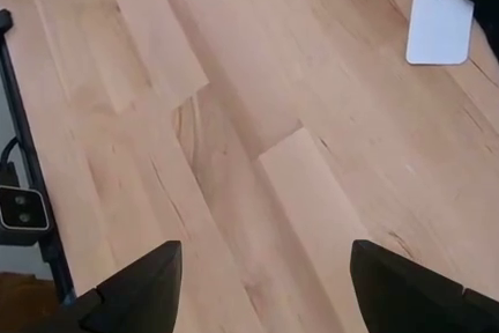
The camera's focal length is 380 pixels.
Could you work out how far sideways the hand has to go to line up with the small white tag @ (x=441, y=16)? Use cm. right: 12.1
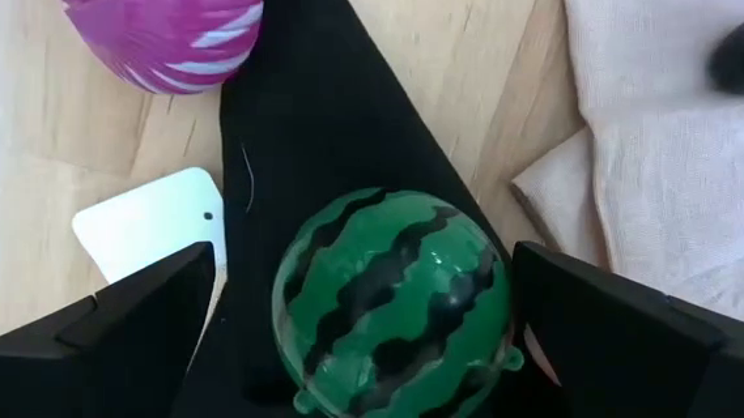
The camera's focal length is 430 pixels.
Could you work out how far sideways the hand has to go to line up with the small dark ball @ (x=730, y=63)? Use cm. right: 10.9
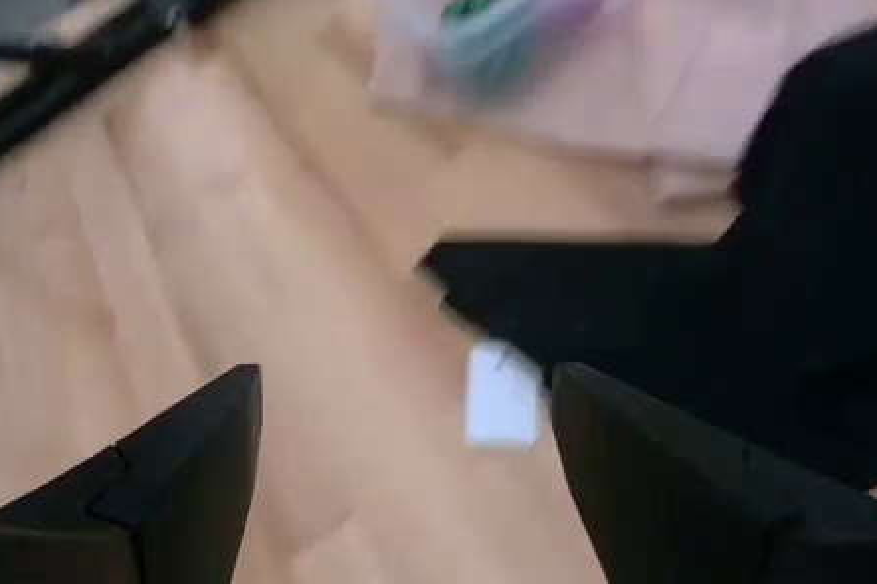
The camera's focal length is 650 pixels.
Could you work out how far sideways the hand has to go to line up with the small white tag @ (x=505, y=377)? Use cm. right: 6.6
